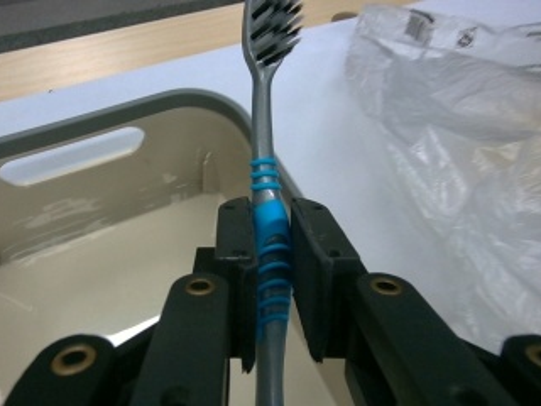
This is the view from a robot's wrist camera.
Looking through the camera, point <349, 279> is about seven centimetres away.
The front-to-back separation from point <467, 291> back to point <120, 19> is one hundred twenty-one centimetres.
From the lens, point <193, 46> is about thirty-nine centimetres away.
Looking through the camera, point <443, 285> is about twenty-seven centimetres away.
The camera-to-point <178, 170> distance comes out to twenty-five centimetres.
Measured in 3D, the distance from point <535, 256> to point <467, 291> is seven centimetres.
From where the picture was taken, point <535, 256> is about twenty-nine centimetres away.
